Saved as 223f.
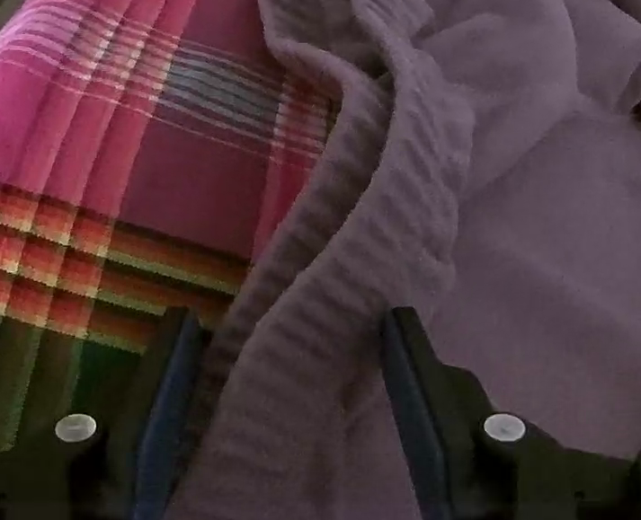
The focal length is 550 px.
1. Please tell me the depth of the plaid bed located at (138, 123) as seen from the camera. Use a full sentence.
The range from the camera to the plaid bed located at (138, 123) is 0.141 meters.
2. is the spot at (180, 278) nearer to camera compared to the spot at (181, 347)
No.
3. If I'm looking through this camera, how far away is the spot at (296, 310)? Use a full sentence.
From the lens, the spot at (296, 310) is about 0.122 meters away.
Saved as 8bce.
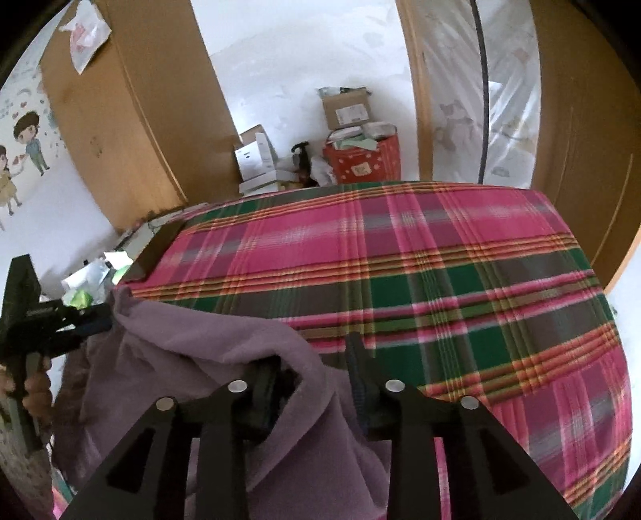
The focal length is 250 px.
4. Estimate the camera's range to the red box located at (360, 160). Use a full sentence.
The distance from the camera to the red box located at (360, 160) is 0.908 meters.
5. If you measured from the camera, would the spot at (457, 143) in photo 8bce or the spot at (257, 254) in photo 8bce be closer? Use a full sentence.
The spot at (457, 143) in photo 8bce and the spot at (257, 254) in photo 8bce differ in depth, and the closer of them is the spot at (257, 254) in photo 8bce.
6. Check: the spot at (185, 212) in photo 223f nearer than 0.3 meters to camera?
Yes.
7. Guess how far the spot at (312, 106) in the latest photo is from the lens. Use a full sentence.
The camera sees the spot at (312, 106) in the latest photo at a depth of 1.012 meters.
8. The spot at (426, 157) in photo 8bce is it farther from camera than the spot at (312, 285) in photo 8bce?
Yes.
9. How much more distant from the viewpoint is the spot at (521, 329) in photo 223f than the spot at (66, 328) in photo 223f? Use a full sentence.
Relative to the camera, the spot at (521, 329) in photo 223f is deeper than the spot at (66, 328) in photo 223f by 0.055 meters.
